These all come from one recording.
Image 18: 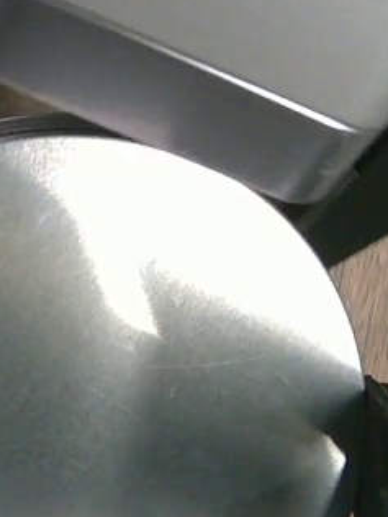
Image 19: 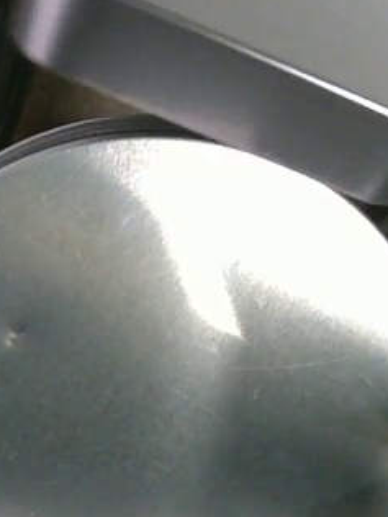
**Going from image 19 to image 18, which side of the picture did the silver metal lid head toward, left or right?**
left

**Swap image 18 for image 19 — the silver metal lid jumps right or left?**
right

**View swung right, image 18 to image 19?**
no

